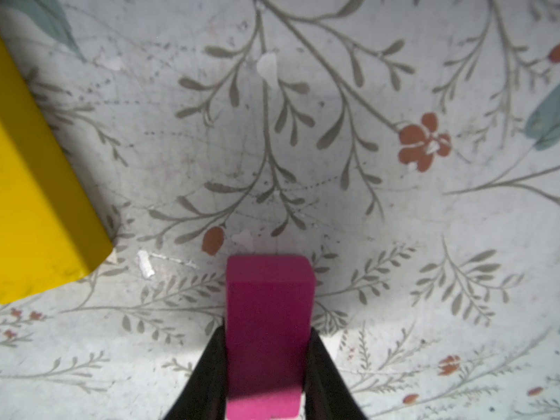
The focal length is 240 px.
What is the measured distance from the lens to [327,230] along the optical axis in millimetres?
90

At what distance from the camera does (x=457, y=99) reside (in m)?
0.081

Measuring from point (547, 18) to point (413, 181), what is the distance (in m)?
0.059

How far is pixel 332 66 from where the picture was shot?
72 mm

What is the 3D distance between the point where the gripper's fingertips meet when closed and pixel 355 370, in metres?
0.049

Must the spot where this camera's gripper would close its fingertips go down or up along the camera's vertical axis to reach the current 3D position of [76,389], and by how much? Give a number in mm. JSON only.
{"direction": "down", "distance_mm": 22}

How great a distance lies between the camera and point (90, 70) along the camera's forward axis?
0.208ft

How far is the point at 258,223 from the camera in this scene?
0.279 feet

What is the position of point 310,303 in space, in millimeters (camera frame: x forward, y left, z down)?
(78, -10, 28)

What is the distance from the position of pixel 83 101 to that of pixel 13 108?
1.5cm

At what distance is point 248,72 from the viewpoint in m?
0.070

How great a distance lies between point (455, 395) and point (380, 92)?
149mm

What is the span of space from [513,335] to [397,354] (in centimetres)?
5.8

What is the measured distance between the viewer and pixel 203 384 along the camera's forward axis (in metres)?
0.066

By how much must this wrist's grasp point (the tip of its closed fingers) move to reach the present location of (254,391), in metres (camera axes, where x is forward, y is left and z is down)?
(-0.007, 0.006, 0.015)

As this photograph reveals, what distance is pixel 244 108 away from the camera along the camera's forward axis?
72mm

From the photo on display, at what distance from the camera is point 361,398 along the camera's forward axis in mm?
122

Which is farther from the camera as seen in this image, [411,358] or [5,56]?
[411,358]

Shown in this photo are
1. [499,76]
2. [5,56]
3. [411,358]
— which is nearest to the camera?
[5,56]

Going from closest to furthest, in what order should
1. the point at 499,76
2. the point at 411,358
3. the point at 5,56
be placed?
the point at 5,56 → the point at 499,76 → the point at 411,358

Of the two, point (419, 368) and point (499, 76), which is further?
point (419, 368)

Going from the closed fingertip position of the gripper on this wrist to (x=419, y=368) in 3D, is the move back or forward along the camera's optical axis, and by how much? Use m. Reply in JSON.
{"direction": "forward", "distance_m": 0.024}

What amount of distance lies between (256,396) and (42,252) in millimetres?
84

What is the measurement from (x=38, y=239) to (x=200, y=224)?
44 mm

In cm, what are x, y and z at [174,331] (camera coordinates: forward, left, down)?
(9.5, 4.3, 4.6)

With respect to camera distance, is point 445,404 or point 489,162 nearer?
point 489,162

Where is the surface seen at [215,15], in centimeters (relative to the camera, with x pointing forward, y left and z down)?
(6.4, 1.8, -5.0)
